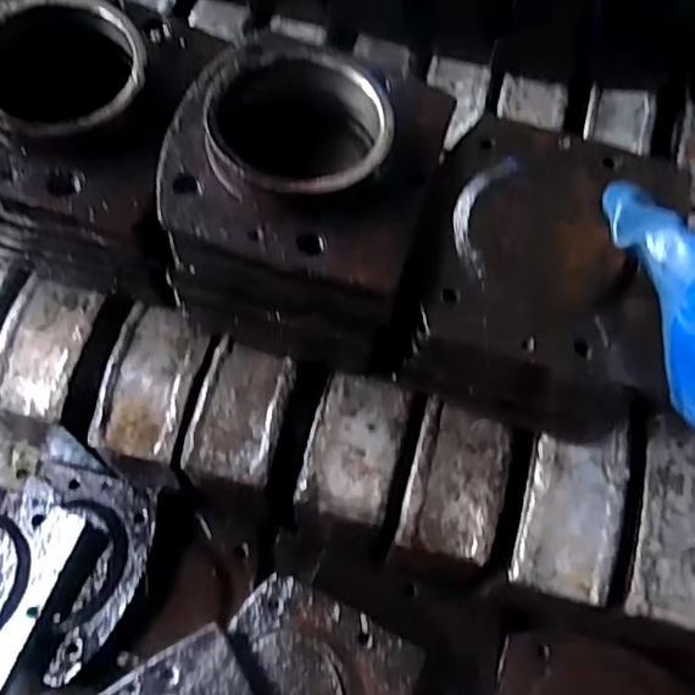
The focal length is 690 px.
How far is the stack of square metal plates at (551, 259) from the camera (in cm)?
43.9
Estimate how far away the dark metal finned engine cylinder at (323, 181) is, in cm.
44.2
